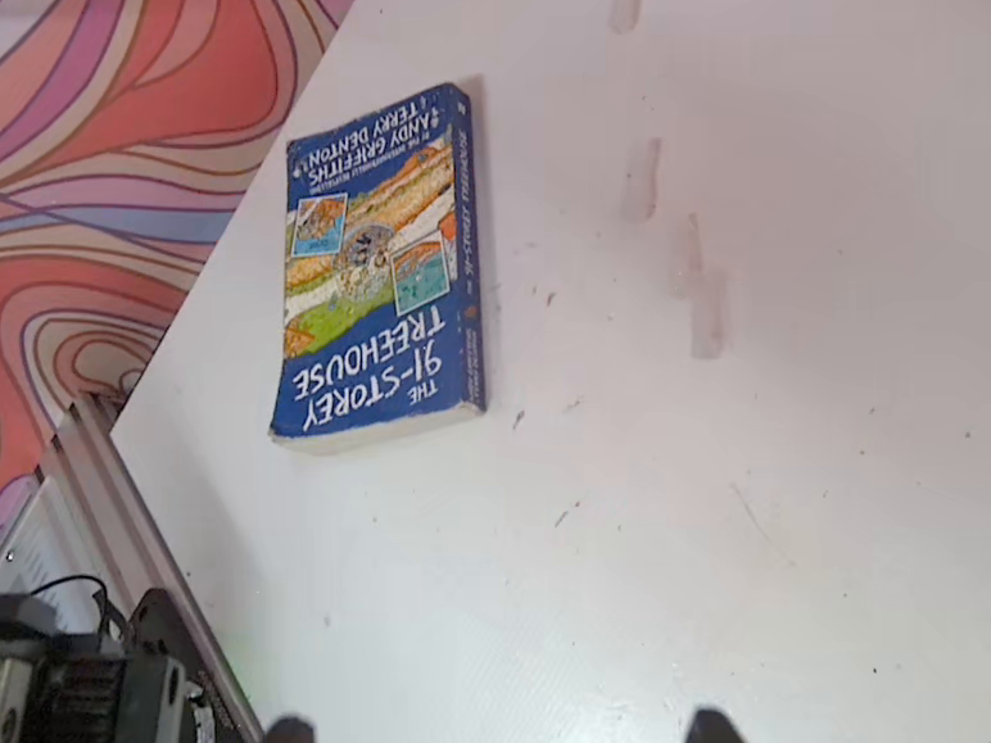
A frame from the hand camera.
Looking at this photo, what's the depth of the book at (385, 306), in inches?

Around 20.3 in

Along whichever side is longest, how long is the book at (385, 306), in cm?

Around 20.0 cm

